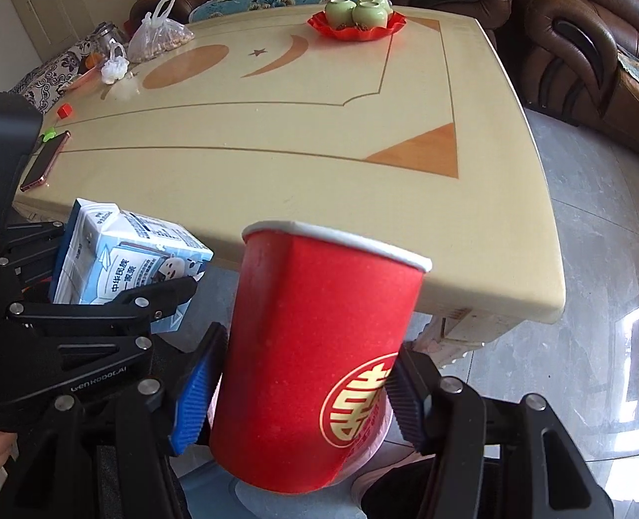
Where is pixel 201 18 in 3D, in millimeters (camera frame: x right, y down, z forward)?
(-545, -1152, 1035)

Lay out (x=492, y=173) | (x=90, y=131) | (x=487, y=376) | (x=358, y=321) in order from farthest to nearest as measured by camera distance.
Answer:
(x=487, y=376)
(x=90, y=131)
(x=492, y=173)
(x=358, y=321)

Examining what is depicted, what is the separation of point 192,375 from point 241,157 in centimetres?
29.1

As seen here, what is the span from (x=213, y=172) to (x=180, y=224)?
0.07 meters

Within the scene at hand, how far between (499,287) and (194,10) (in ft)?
5.50

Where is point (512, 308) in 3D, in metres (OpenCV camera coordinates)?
(0.168, 0.043, 0.224)

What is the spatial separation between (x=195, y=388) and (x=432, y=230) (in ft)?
0.75

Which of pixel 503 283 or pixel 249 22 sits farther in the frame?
pixel 249 22

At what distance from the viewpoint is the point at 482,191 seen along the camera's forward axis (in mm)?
268

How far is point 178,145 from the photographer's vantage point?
0.35 meters

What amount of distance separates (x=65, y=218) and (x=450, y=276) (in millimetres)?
531

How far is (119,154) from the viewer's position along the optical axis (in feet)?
1.23

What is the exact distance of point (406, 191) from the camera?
0.28 m

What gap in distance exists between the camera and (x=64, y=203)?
1.129 ft

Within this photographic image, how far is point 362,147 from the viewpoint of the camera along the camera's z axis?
31.0cm

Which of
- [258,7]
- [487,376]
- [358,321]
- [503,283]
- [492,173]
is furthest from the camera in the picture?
[258,7]

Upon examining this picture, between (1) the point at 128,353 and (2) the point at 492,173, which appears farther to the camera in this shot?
(2) the point at 492,173

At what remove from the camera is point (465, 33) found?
18.70 inches

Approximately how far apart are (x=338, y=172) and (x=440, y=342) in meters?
0.27

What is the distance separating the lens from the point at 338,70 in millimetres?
403

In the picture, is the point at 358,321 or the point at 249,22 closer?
the point at 358,321

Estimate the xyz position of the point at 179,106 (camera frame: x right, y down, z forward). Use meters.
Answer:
(-0.224, -0.249, 0.413)

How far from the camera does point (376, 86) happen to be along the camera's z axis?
37.0 centimetres
